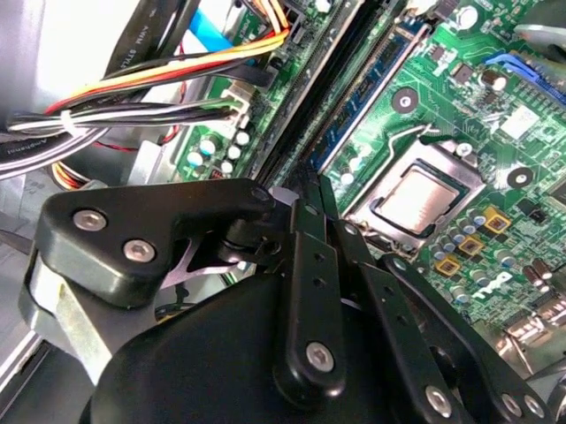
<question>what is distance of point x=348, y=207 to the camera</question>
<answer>191 millimetres.</answer>
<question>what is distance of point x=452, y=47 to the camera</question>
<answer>146 millimetres.</answer>
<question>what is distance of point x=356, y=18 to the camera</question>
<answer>137 millimetres.</answer>
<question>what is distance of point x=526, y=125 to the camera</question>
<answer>162 millimetres.</answer>
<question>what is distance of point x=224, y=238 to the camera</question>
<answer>111 millimetres.</answer>
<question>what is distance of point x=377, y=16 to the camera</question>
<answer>137 millimetres.</answer>
